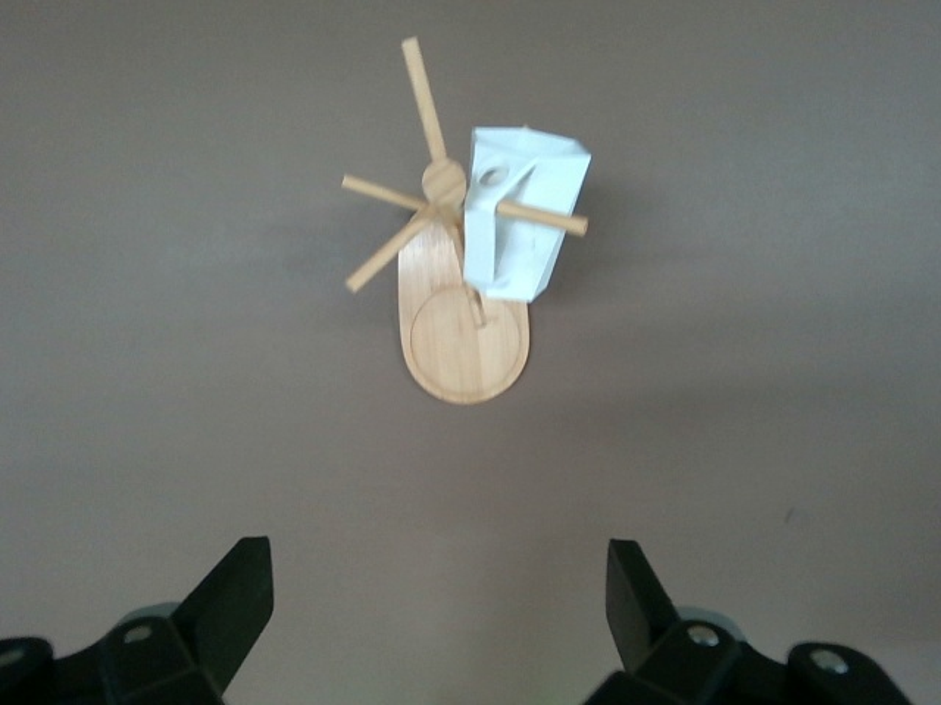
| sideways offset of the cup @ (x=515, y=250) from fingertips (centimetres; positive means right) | 3.6 |
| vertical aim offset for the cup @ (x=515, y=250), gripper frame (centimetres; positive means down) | -11.4 |
